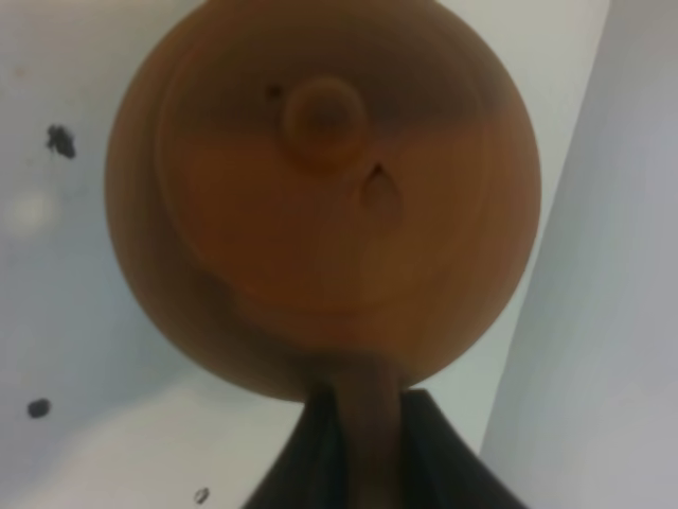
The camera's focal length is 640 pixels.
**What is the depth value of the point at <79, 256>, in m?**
0.203 m

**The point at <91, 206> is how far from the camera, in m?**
0.200 m

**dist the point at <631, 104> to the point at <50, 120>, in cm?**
39.3 cm

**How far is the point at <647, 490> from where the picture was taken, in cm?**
47.8 cm

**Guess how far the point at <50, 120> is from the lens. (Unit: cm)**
18.2 cm

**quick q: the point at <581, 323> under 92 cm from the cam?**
yep

